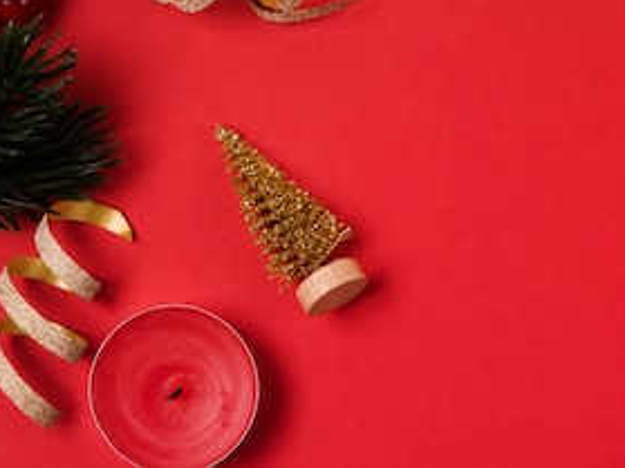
The z-distance from the camera to the gold glitter ribbon located at (32,319) is 49.5cm.
From where the picture was taken, the small gold christmas tree figurine located at (292,229) is about 49.6cm away.
In camera coordinates, pixel (285,88) has a depth of 50.8cm.
Looking through the camera, pixel (397,321) is about 50.4cm away.
Between the small gold christmas tree figurine located at (292,229) and the gold glitter ribbon located at (32,319), the distance is 6.2cm.
Pixel (393,151) lies at roughly 50.7cm from the camera.
Pixel (305,173) has a depth from the camera of 50.7cm.
Pixel (285,88) lies at a distance from pixel (393,151) of about 2.9cm.
